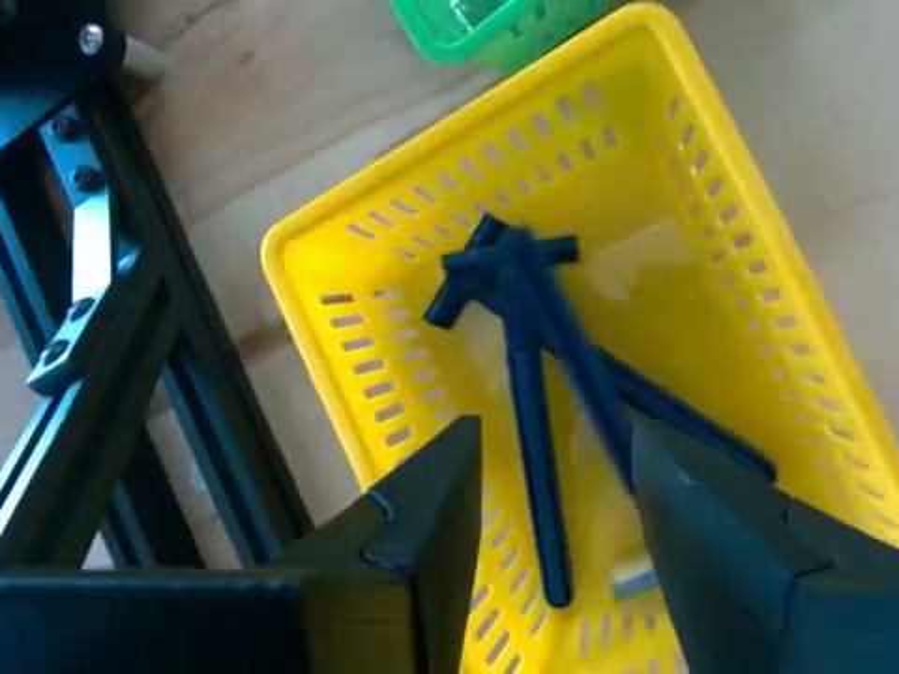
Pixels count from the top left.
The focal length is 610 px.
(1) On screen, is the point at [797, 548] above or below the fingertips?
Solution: below
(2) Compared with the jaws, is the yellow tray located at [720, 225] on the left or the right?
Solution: right
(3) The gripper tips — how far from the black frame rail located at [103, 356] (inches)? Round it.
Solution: 6 inches
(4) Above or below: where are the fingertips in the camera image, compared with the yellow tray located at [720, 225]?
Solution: below
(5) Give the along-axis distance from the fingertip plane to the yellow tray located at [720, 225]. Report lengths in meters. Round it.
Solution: 0.06 meters
